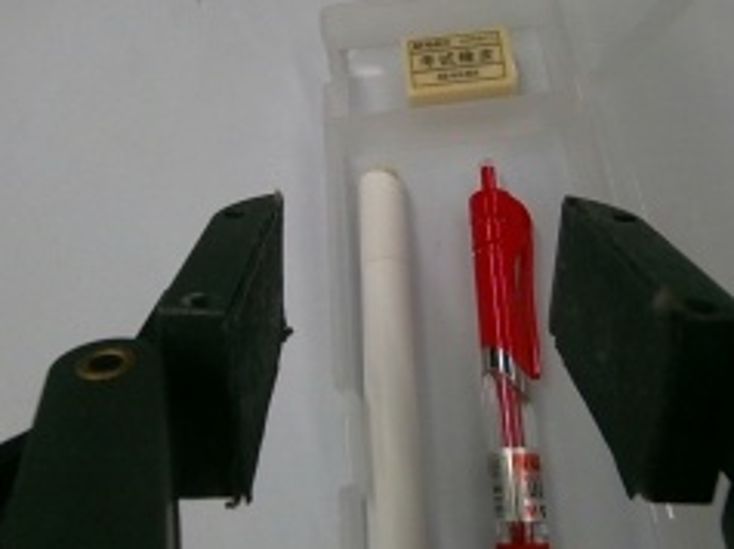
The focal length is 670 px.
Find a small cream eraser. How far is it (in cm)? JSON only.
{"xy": [457, 63], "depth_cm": 19.9}
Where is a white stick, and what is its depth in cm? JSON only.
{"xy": [390, 337], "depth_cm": 16.4}
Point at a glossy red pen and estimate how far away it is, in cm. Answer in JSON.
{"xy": [504, 303], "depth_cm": 16.5}
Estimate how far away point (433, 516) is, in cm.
15.7
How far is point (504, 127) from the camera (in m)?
0.201
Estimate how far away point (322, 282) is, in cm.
18.7
